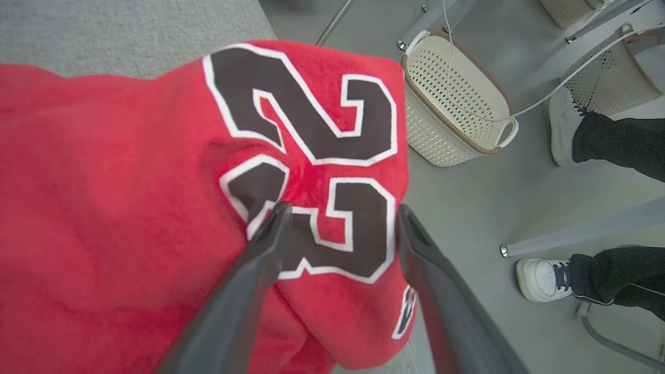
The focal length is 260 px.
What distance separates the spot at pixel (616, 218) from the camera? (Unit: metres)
About 0.525 metres.
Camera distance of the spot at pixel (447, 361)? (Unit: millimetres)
Somewhere near 60 millimetres.
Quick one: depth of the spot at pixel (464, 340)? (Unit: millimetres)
I'd say 58 millimetres.
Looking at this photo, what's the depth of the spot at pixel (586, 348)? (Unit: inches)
It's 27.1 inches away.
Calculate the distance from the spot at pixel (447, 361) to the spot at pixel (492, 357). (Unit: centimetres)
My estimate is 1.0 centimetres.
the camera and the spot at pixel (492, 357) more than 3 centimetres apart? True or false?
true
